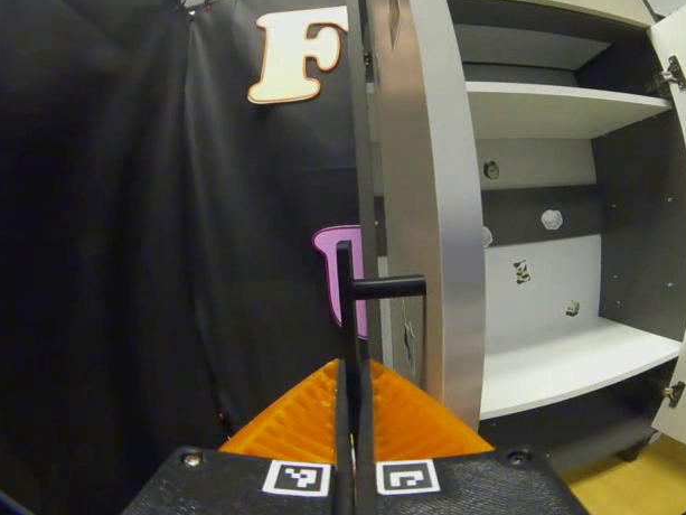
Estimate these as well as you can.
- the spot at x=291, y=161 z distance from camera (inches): 30.0
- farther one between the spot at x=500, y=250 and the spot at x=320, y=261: spot at x=320, y=261
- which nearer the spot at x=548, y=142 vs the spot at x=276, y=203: spot at x=548, y=142
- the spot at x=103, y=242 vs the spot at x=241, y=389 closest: spot at x=103, y=242
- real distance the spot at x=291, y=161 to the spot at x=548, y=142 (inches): 22.1
